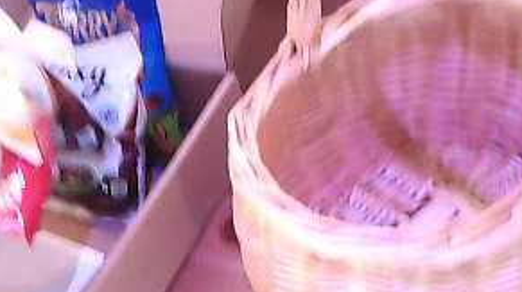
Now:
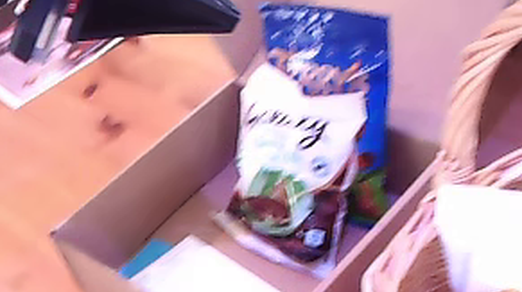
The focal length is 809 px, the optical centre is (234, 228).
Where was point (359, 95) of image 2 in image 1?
[132, 36]
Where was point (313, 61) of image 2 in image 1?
[79, 9]
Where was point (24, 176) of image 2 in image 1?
out of view
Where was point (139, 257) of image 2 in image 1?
out of view
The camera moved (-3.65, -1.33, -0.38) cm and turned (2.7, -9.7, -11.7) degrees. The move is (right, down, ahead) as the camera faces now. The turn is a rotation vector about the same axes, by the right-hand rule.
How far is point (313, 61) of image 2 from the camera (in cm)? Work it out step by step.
Same point in image 1: (79, 9)
Lens distortion: small
With the camera's turn undone = (79, 9) rotated by (-2.7, 9.7, 11.7) degrees = (260, 40)
Disparity in x = 260 − 313 = -53 px
Pixels from centre = 260 − 234 = 26 px
Depth = (focal length × move right − pixels from centre × move ahead) ÷ disparity = (809 × (-3.65) − 26 × (-0.38)) ÷ (-53) = (-2952.85 − (-9.88)) ÷ (-53) = -2942.97 ÷ (-53) = 55.5 cm
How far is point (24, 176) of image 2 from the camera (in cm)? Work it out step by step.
Same point in image 1: out of view, so can't triangulate
Depth by eye ≈ 73.8 cm
